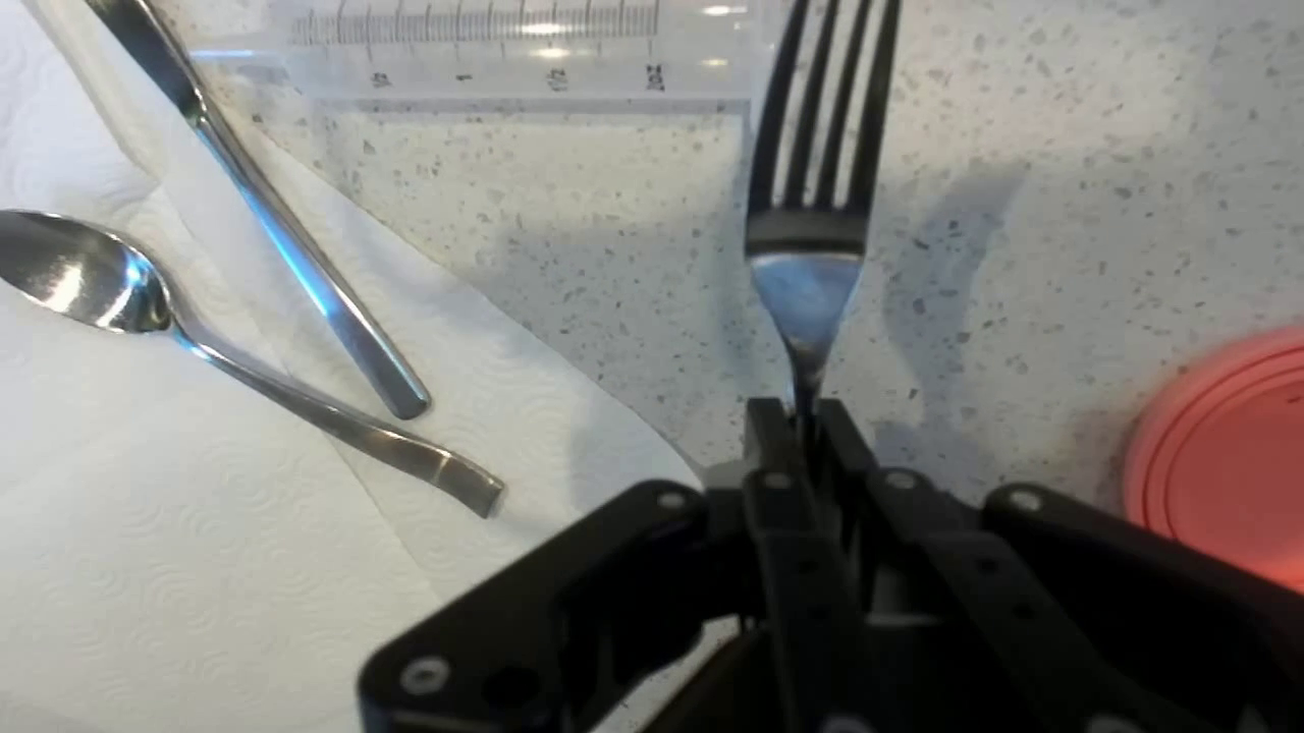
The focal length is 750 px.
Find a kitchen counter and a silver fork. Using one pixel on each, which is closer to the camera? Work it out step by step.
Kitchen counter: pixel (1070, 122), depth ≈ 19.6 cm
Silver fork: pixel (806, 270), depth ≈ 15.8 cm
Depths: 15.8 < 19.6
Answer: silver fork
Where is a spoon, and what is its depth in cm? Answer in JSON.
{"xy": [91, 272], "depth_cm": 26.2}
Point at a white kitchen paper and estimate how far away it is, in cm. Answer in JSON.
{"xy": [243, 551], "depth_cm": 29.8}
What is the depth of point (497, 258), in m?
0.24
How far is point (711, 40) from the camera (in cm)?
20.0
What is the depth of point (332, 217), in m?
0.25
